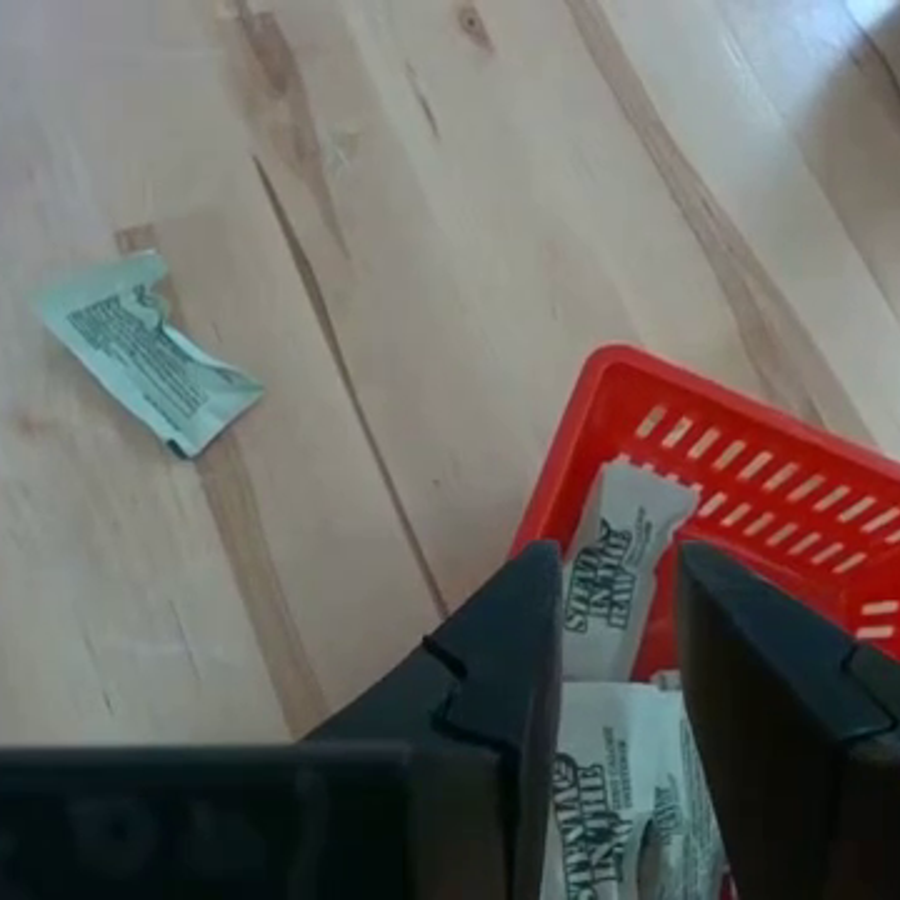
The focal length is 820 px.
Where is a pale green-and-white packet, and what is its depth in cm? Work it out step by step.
Pixel: (181, 388)
Edges: (85, 272), (227, 423)
Apparent span = √((227 - 85)² + (423 - 272)²) = 207 px
Physical span ≈ 5.7 cm
Depth = focal length × physical span / apparent span = 820 × 5.7 / 207 = 22.6 cm
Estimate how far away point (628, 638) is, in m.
0.207
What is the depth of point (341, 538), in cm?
20.9
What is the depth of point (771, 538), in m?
0.220
